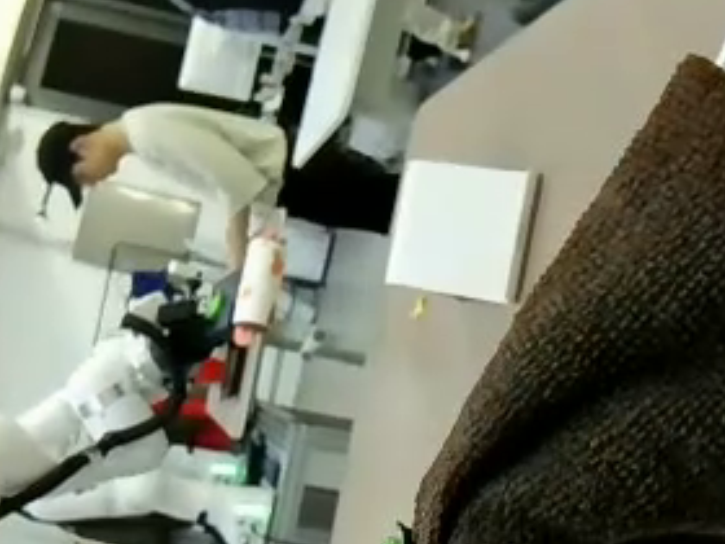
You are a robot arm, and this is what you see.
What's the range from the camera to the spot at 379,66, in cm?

About 194.2 cm.

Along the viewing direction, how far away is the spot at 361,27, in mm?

Its depth is about 1941 mm.

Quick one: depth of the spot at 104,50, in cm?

Estimated at 595.6 cm.

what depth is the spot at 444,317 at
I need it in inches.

The camera is 35.8 in from the spot at 444,317.

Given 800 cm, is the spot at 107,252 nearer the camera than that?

yes

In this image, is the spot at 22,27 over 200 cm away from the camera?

yes

